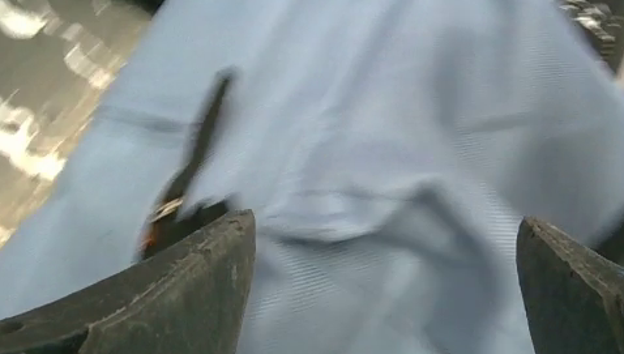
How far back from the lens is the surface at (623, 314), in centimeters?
7.7cm.
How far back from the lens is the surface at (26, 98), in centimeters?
29.9cm.
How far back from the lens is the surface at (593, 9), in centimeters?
46.0cm.
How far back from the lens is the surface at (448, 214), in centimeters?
18.7cm.
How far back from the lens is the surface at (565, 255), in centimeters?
10.3cm.
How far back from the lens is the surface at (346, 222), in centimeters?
17.8cm.
